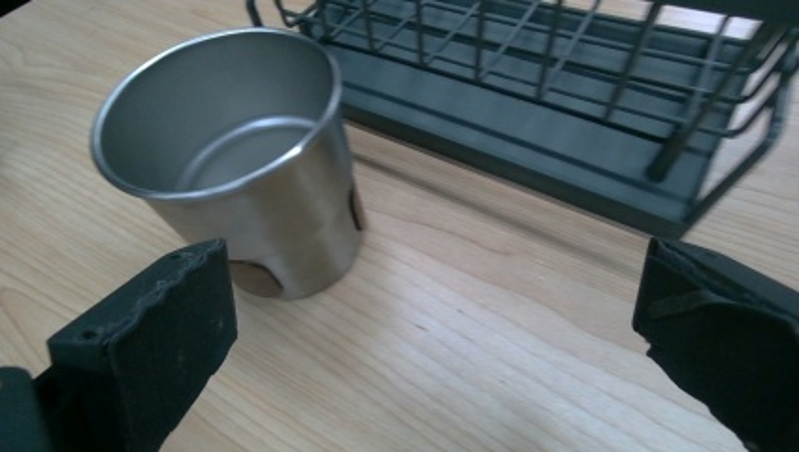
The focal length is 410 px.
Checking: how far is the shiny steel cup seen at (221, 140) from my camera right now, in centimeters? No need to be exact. 17 cm.
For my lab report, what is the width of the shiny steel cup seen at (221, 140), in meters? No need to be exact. 0.10 m.
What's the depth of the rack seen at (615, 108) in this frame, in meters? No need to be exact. 0.17 m.
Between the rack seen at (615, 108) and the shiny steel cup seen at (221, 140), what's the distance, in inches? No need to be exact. 7 in.
